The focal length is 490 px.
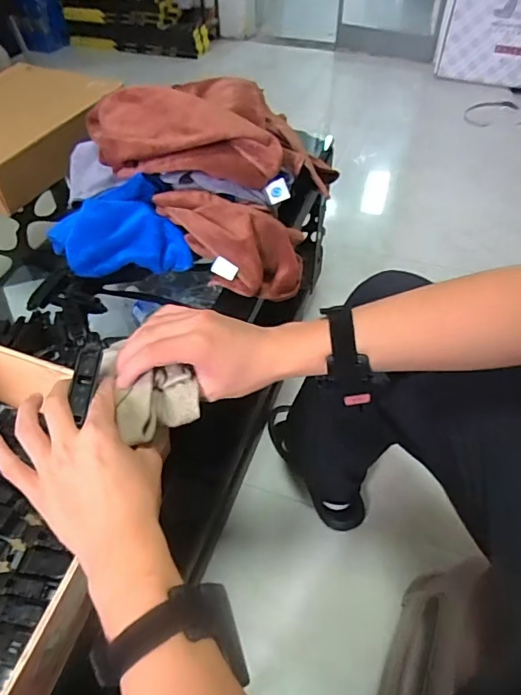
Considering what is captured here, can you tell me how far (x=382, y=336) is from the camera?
1.375 ft

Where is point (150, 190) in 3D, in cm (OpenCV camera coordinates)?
(-15.6, -22.4, 70.2)

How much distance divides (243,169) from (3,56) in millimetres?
2191

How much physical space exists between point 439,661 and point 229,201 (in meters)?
0.650

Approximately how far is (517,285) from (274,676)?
2.340 feet

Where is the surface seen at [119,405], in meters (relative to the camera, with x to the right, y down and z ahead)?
(-0.119, 0.049, 0.419)

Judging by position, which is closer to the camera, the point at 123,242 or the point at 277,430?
the point at 123,242

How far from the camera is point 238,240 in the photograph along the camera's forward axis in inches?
26.38

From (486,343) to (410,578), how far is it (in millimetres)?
609

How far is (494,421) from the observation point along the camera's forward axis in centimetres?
52.0

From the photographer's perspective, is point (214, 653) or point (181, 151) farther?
point (181, 151)

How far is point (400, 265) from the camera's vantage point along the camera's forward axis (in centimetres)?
158.1

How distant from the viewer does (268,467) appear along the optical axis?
1.012 meters

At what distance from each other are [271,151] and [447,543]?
28.63 inches

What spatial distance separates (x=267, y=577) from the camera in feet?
2.861

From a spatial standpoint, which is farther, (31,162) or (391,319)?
(31,162)

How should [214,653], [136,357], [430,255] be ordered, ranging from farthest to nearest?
[430,255] > [136,357] > [214,653]

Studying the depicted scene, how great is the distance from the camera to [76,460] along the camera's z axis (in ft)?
1.171

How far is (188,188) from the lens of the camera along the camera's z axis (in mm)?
727

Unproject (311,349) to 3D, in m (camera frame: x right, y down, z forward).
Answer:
(0.044, 0.001, 0.428)

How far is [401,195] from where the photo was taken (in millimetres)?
1888

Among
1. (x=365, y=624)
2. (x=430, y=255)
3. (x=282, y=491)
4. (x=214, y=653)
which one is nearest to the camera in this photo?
(x=214, y=653)

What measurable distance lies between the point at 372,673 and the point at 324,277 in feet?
3.286
